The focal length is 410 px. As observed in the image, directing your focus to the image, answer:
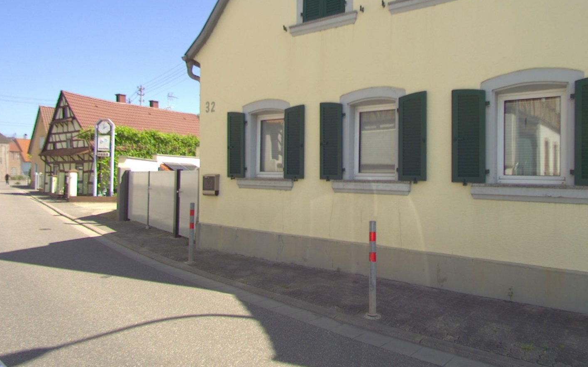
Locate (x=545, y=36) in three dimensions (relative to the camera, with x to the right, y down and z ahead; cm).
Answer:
(293, -167, 457)

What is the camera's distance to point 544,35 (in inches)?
180

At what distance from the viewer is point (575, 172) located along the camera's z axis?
4.45 metres

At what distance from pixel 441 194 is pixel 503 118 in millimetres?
1235

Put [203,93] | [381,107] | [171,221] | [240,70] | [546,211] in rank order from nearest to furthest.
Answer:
[546,211]
[381,107]
[240,70]
[203,93]
[171,221]

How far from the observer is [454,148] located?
5.26m

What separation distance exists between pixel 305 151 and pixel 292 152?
0.84 feet

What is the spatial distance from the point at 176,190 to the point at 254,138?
3.13 m

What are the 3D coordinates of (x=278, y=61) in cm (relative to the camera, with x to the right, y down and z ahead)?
(-27, -208, 718)

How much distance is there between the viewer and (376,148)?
634 cm

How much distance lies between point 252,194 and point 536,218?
460 centimetres

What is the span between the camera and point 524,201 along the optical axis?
478 cm

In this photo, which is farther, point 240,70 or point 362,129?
point 240,70

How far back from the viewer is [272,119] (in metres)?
7.66

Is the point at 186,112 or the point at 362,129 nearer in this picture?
the point at 362,129

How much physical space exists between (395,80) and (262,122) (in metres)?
2.90

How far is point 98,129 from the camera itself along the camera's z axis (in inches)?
902

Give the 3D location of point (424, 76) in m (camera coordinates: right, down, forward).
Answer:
(1.79, -1.43, 5.51)

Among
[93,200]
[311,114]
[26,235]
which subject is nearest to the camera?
[311,114]

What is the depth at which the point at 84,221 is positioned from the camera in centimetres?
1191

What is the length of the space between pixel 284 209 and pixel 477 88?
3609mm

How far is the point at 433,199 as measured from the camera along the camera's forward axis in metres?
5.48

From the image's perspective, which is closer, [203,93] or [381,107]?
[381,107]
